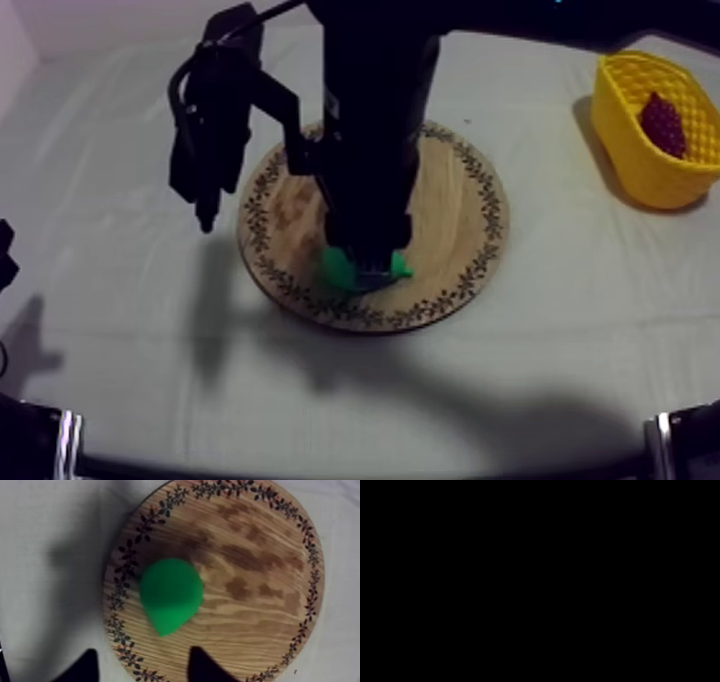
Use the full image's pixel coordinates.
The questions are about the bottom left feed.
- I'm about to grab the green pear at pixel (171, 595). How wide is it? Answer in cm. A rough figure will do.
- ~6 centimeters
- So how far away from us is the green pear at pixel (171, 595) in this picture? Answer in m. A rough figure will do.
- ~0.23 meters
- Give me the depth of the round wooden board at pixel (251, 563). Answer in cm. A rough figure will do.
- ~28 centimeters
